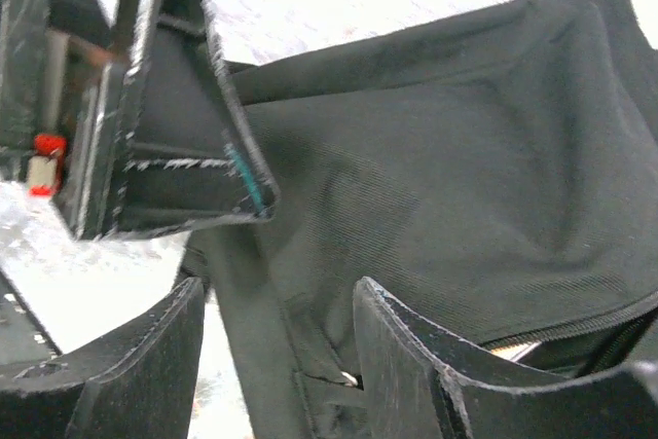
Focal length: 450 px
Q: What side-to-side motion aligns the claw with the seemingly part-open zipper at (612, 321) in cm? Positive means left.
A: -13.3
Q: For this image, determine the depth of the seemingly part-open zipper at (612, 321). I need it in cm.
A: 17.6
